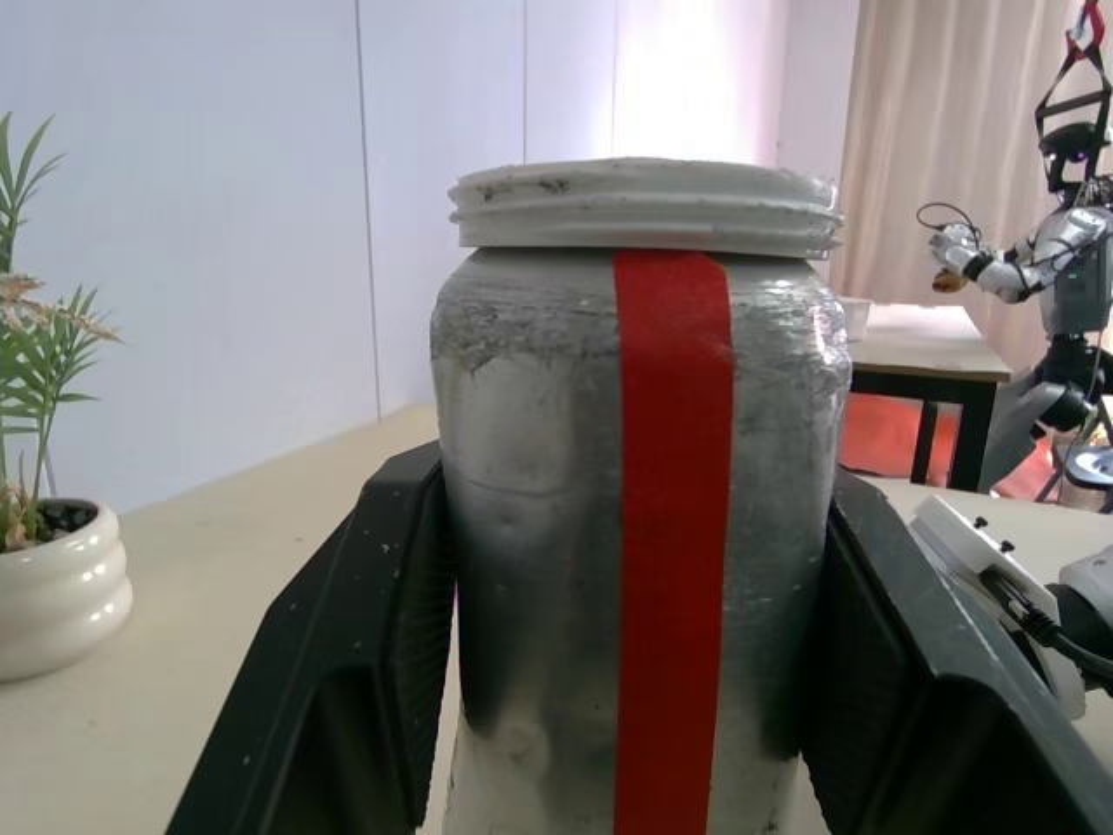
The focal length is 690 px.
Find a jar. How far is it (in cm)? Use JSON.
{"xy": [635, 576], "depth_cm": 6.5}
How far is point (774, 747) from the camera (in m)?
0.073
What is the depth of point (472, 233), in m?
0.072
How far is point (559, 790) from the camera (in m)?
0.073
